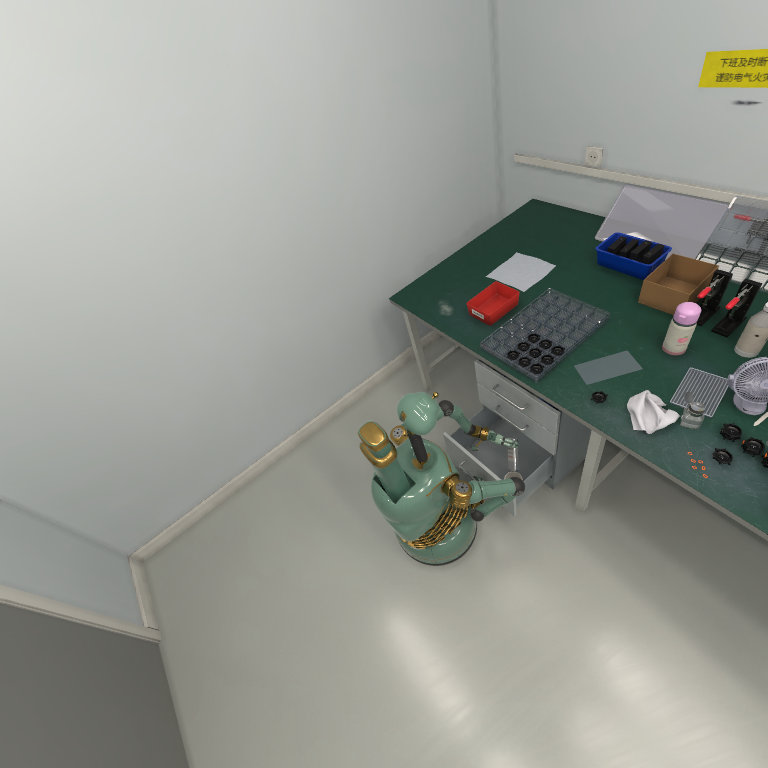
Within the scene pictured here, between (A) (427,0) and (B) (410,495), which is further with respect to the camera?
(A) (427,0)

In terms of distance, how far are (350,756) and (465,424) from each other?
136.3 centimetres

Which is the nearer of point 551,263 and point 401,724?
point 401,724

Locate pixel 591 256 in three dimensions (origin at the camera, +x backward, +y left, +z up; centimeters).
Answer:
(-189.2, -96.9, 59.5)

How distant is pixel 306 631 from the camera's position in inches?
73.40

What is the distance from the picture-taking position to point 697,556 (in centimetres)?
166.9

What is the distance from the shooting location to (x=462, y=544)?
180.3 cm

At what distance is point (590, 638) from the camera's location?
158.6 cm

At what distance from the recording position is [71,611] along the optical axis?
63.78 inches

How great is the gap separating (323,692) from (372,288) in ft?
6.38

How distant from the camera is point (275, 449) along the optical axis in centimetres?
248.8

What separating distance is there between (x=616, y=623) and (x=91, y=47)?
105.28 inches

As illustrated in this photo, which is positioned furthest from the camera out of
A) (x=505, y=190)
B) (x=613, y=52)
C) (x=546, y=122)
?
(x=505, y=190)

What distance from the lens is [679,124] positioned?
62.32 inches

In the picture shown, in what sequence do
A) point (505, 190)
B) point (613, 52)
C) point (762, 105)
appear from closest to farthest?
point (762, 105) < point (613, 52) < point (505, 190)

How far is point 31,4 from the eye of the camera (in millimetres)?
1107

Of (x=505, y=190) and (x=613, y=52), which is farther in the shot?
(x=505, y=190)

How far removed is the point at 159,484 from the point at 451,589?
1.57 meters

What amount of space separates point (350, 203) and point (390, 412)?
1.23 m

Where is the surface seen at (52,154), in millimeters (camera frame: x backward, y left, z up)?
(-1277, 1045, 723)

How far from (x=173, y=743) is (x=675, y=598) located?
2102 mm

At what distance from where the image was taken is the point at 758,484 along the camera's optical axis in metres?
1.11

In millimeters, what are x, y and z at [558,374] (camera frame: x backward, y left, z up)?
(-1513, -651, 35)
